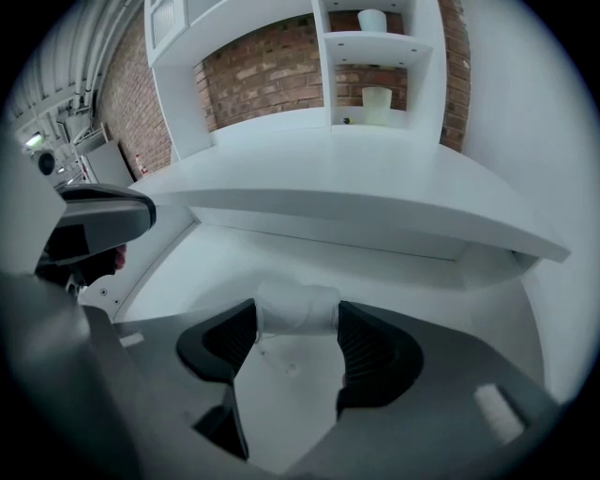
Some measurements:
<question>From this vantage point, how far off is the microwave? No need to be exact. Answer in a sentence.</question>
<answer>No microwave in view, so I can't say.</answer>
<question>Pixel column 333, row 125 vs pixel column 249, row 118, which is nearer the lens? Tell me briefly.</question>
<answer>Pixel column 333, row 125.</answer>
